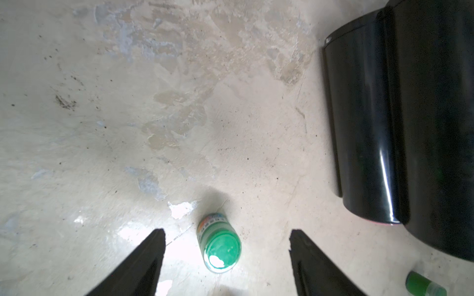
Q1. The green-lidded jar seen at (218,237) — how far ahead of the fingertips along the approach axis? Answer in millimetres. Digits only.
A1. 24

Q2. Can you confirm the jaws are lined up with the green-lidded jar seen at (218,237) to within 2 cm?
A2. No

